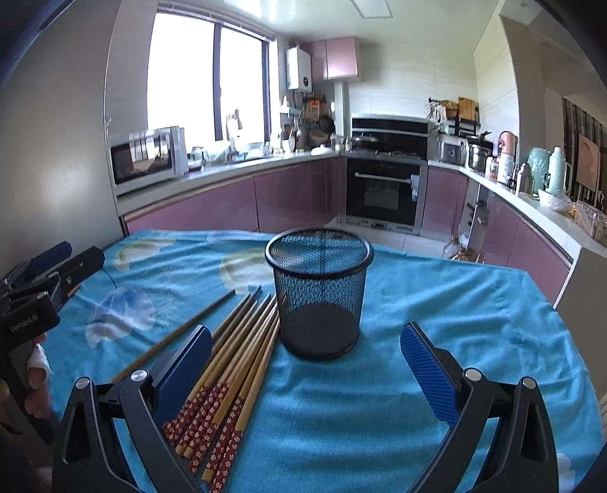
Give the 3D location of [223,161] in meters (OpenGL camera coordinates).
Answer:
(-0.590, 0.736, -1.507)

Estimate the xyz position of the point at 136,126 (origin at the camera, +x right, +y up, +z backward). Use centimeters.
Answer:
(-96.3, 77.9, -89.5)

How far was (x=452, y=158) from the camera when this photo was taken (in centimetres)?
183.8

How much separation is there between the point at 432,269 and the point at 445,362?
29.7 centimetres

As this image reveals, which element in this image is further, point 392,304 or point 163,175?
point 163,175

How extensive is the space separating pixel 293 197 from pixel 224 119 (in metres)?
0.98

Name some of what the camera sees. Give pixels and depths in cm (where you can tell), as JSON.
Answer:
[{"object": "microwave", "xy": [146, 157], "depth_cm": 74.2}, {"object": "black mesh cup", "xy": [319, 292]}]

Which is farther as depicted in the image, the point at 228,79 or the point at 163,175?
the point at 228,79

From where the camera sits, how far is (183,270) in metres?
0.35

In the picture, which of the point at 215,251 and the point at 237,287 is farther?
the point at 215,251

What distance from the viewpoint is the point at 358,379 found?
7.18 inches

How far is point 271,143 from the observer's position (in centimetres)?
224.3

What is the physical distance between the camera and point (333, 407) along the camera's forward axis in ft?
0.52

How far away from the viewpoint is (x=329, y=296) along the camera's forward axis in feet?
0.56

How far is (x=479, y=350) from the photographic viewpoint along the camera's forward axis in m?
0.18

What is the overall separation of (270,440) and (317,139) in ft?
9.55

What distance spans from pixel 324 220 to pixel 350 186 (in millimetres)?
498

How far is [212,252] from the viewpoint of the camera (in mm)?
403
